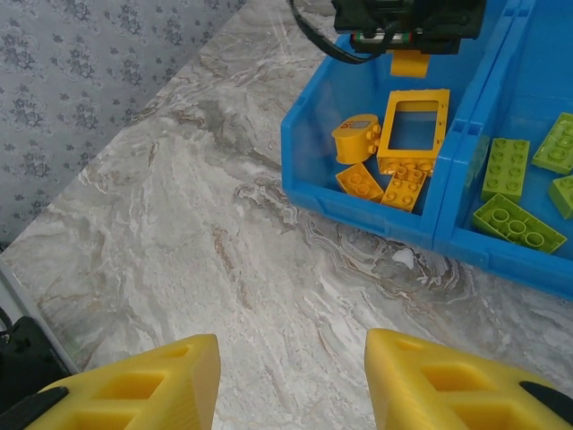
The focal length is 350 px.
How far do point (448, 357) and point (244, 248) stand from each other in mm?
340

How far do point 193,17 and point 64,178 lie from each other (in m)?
0.398

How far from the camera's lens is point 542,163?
32.9cm

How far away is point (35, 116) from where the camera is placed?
55.2 centimetres

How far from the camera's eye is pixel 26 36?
1.657 feet

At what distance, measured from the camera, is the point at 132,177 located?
20.93 inches

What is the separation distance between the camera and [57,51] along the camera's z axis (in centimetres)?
54.1

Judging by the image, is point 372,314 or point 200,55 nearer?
point 372,314

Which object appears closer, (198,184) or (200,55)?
(198,184)

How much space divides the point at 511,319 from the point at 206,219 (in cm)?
33.6

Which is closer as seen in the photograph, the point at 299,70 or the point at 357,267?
the point at 357,267

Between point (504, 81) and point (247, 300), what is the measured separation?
12.17 inches

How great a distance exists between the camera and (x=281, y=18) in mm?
628

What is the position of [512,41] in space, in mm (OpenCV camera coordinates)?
(185, -143, 284)

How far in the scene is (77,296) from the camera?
446 mm

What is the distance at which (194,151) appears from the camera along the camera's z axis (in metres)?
0.515

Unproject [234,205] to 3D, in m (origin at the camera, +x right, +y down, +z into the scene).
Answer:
(-0.067, -0.012, 0.439)

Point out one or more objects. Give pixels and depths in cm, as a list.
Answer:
- tabletop (225, 252): 40.8 cm
